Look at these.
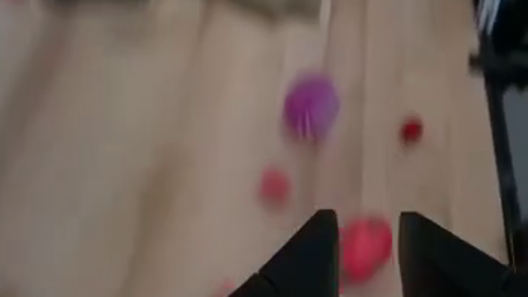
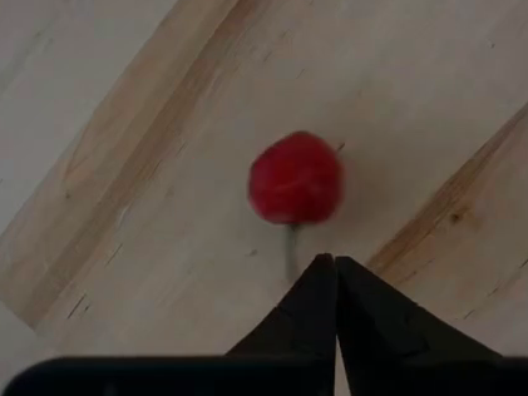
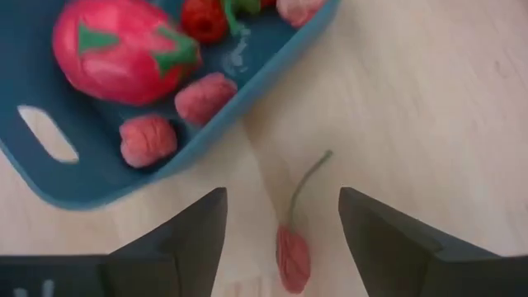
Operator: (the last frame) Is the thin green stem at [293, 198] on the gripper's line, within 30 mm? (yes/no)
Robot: Yes
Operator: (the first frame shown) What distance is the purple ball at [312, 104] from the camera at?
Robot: About 451 mm.
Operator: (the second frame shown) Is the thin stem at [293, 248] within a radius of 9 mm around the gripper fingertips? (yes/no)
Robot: No
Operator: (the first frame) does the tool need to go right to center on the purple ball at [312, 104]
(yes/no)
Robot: No
